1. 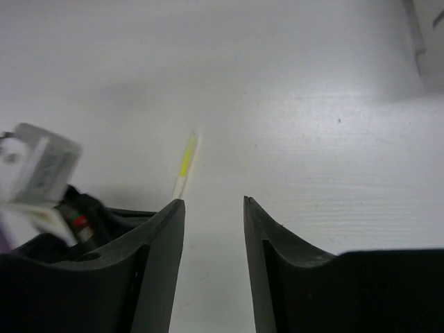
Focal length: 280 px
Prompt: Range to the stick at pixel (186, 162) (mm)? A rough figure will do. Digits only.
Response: 308

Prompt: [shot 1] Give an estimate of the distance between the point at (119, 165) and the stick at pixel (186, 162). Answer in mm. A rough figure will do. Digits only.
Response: 85

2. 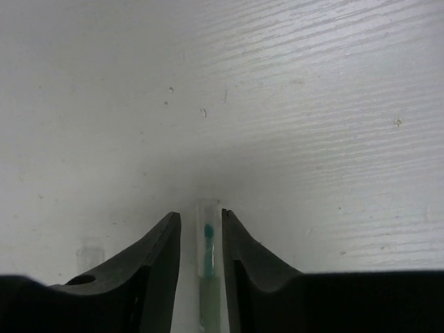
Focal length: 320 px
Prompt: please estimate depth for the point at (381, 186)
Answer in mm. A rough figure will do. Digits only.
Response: 146

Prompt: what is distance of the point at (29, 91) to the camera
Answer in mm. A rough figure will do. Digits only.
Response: 162

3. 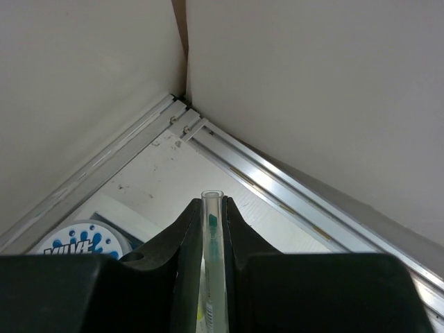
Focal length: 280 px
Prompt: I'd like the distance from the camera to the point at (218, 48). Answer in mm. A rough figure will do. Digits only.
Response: 354

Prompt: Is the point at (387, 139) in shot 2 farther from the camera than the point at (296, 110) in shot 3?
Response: No

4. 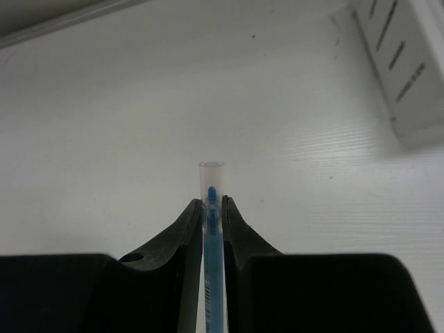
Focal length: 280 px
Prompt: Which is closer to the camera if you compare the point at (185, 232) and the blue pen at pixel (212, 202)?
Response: point at (185, 232)

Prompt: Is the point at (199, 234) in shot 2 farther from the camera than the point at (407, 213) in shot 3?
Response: No

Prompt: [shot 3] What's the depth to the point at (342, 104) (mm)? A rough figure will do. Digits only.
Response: 298

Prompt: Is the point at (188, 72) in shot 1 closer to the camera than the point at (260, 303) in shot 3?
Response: No

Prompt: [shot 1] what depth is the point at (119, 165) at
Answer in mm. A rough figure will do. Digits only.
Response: 326

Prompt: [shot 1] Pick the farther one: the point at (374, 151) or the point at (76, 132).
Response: point at (76, 132)

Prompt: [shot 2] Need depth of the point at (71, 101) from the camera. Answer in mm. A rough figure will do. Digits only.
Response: 160

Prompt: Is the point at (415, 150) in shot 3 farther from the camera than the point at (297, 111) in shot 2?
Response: Yes

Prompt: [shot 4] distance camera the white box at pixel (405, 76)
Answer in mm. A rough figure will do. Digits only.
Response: 255

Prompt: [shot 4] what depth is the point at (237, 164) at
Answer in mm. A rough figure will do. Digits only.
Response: 367

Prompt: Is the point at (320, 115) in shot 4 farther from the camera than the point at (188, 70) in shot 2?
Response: Yes

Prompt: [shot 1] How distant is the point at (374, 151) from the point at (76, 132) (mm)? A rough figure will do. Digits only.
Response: 340

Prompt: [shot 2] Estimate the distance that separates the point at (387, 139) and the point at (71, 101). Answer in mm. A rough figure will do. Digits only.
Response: 151

